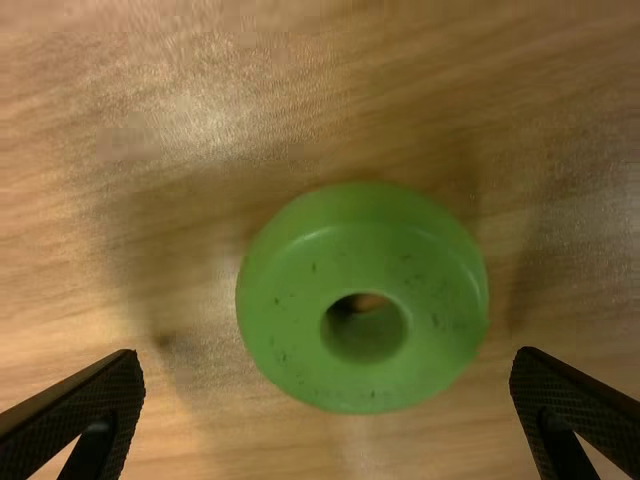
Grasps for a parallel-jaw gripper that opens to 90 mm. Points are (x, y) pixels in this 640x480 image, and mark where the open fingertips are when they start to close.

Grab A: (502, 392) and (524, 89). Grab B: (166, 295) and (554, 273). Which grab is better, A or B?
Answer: B

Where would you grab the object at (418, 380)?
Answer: [[205, 303], [519, 265]]

